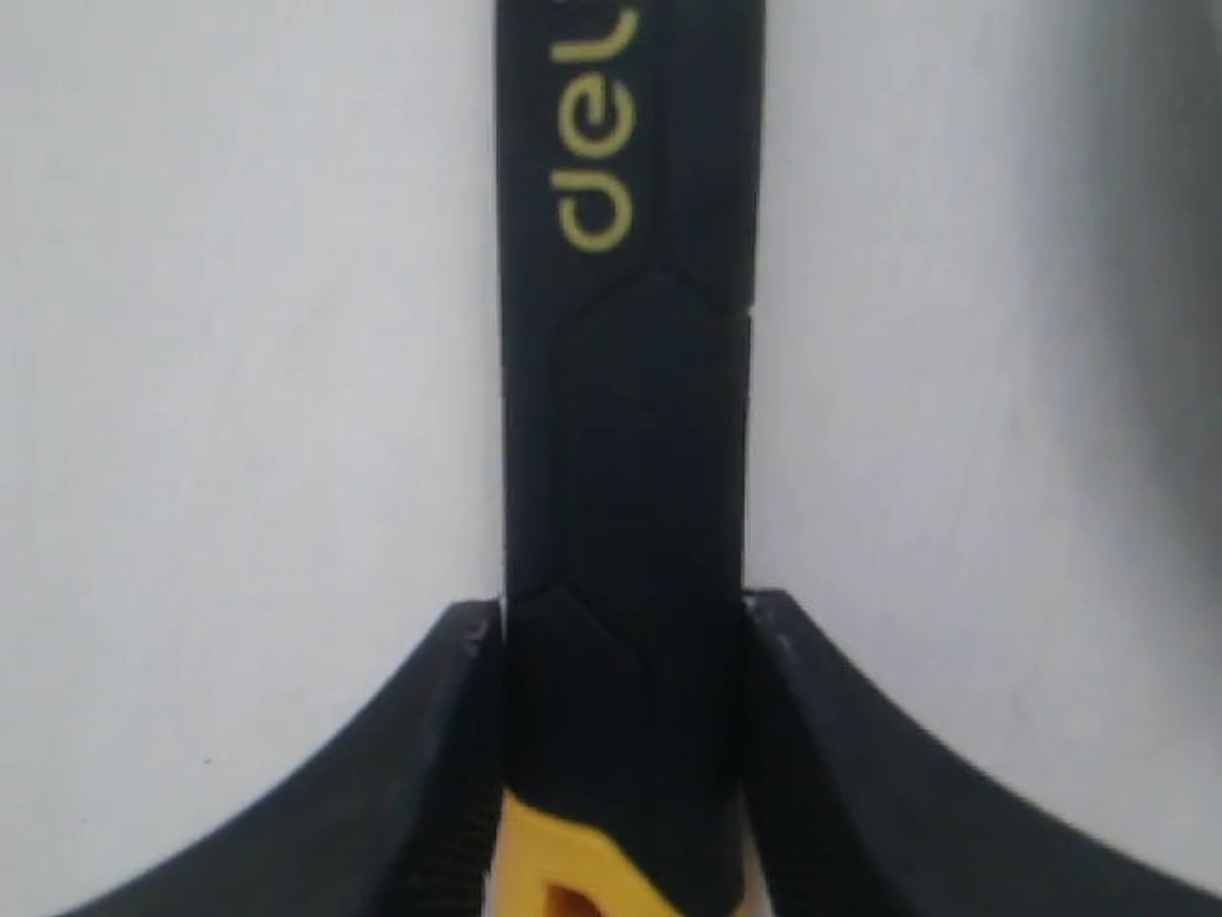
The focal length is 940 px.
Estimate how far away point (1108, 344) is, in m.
0.100
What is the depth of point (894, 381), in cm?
10.9
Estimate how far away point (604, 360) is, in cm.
9.7
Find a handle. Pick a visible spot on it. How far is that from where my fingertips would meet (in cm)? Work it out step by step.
Where the fingertips would meet: pixel (620, 666), depth ≈ 12.0 cm
Handle: pixel (625, 100), depth ≈ 9.4 cm
Ahead = object depth − fingertip depth = 9.4 − 12.0 = -2.6 cm
Right of the fingertips ≈ 0.0 cm
Down from the fingertips ≈ -6.3 cm
Distance = √(ahead² + right² + down²) = √((-2.6)² + 0.0² + (-6.3)²) = 6.8 cm
